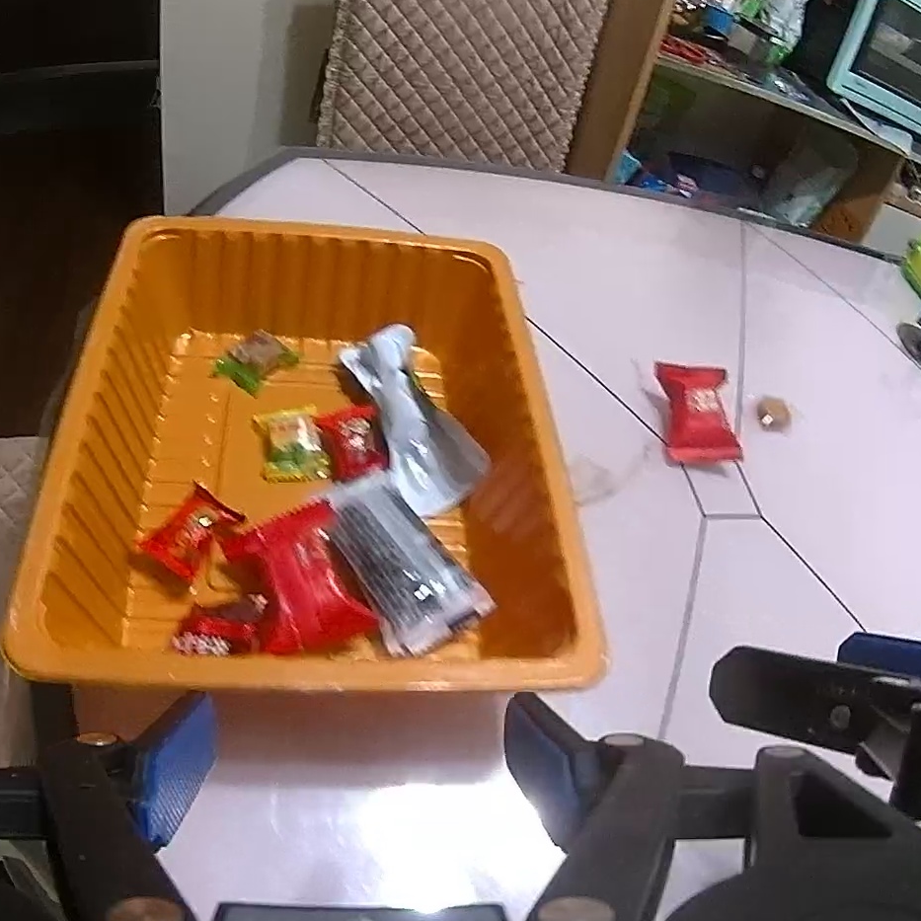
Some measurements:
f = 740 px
the orange basket breadth: 21.7 cm.
est. distance the orange basket at pixel (152, 425) to the red snack packet at pixel (701, 434): 31.9 cm.
